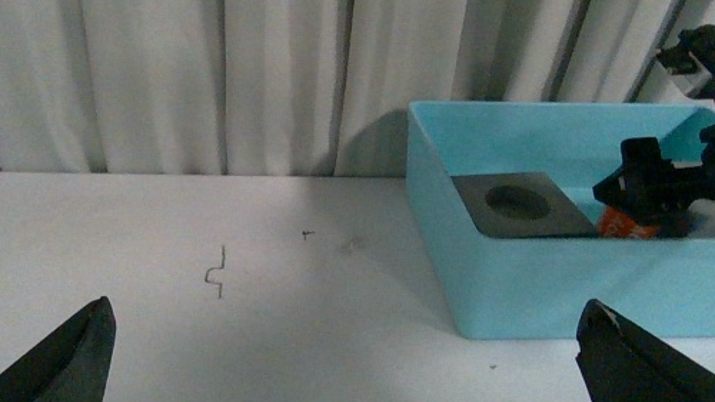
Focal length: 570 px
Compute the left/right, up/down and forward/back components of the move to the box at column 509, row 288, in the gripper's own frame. Right by 154 mm / down by 197 mm / forward by 238 mm.
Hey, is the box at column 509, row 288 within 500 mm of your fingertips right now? Yes.
